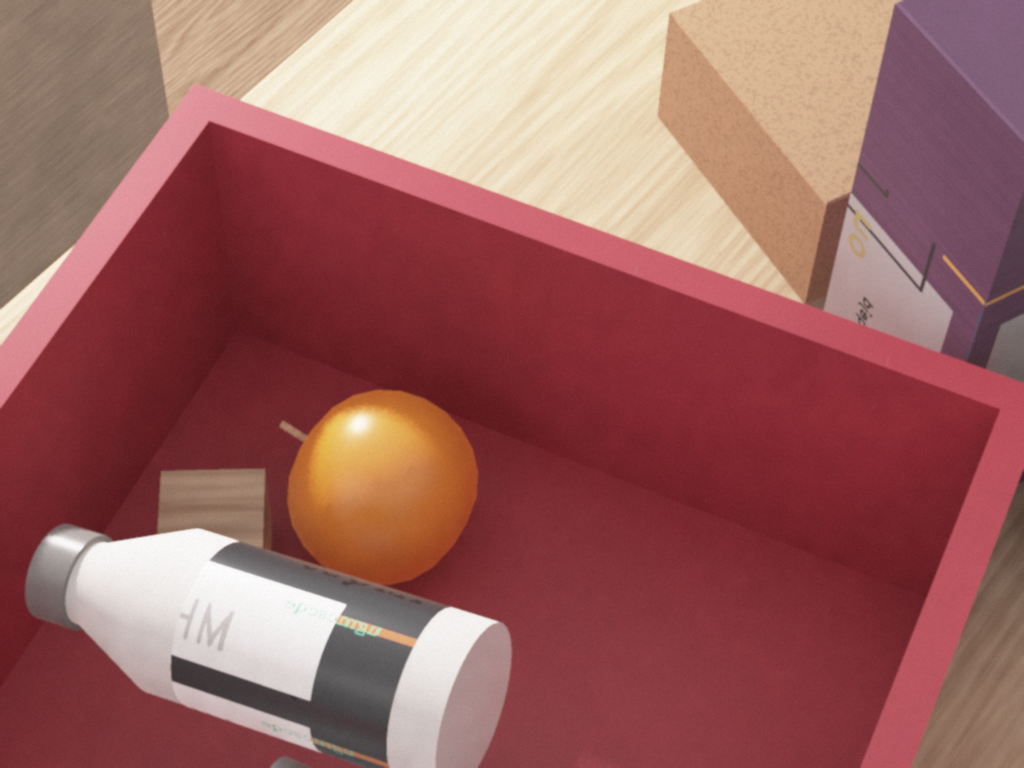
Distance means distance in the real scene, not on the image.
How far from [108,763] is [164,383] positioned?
137mm

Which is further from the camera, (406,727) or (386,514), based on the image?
(386,514)

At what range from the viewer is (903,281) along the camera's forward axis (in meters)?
0.699

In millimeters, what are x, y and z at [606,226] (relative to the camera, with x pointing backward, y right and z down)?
(-854, 37, -62)

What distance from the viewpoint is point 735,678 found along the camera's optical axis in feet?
2.413

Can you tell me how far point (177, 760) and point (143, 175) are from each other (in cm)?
19.3

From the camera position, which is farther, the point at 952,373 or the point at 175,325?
the point at 175,325

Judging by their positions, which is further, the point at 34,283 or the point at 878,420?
the point at 34,283

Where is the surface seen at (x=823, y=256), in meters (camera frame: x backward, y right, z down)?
(-0.812, 0.117, -0.048)

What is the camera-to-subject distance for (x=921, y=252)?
2.235 feet

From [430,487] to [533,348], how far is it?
0.216ft

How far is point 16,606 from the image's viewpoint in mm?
715

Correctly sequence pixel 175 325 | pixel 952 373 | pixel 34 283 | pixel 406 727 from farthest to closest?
pixel 34 283
pixel 175 325
pixel 952 373
pixel 406 727

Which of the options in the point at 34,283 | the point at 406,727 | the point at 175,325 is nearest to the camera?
the point at 406,727

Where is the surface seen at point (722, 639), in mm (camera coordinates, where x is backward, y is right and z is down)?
(-744, 73, 88)

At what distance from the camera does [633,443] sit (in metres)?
0.760

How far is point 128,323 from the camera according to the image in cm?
71.8

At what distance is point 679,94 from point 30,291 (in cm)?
26.6

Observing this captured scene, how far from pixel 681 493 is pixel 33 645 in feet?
0.761

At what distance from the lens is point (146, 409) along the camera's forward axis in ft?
2.493

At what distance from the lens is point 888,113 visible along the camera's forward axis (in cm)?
66.5

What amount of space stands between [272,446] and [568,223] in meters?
0.156

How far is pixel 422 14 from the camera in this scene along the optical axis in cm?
91.9
